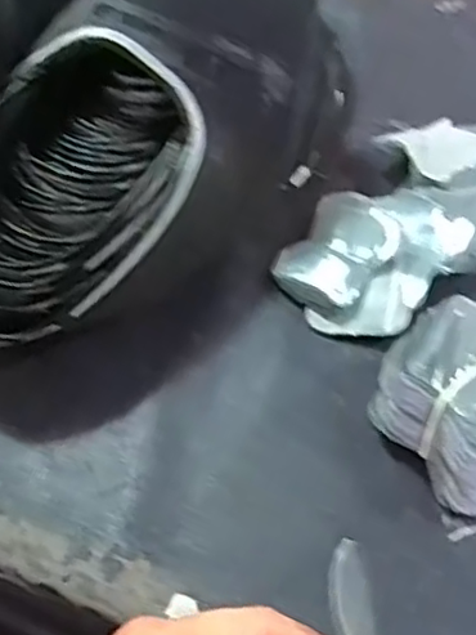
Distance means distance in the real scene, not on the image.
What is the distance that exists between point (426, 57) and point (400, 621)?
1.449 ft

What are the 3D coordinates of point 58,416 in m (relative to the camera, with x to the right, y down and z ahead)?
(-0.097, 0.054, 0.425)

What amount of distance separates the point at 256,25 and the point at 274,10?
0.046ft

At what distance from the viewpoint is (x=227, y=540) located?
376 mm

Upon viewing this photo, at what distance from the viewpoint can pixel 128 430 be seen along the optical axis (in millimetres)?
421

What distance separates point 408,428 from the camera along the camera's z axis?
0.386 meters

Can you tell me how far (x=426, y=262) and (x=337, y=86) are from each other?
171 mm

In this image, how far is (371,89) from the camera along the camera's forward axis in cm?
58.0

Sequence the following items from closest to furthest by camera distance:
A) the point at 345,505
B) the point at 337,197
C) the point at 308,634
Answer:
1. the point at 308,634
2. the point at 345,505
3. the point at 337,197

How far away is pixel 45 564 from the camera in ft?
1.225

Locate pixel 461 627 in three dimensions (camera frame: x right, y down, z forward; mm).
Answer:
(107, 149, 354)

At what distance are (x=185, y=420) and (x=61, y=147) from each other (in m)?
0.172

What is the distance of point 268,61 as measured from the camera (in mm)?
429

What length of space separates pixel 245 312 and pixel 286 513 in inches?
4.95

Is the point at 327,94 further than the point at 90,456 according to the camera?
Yes

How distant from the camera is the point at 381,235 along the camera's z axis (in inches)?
18.36

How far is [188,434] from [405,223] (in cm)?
18.8

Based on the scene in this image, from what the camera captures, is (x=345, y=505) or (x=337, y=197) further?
(x=337, y=197)

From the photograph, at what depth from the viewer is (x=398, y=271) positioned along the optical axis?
17.80 inches

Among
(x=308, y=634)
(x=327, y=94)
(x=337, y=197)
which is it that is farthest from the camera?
(x=327, y=94)

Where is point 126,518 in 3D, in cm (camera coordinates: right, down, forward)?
(-5.6, 10.2, 39.0)

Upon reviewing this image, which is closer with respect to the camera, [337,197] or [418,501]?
[418,501]

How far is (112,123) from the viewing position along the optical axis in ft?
1.475
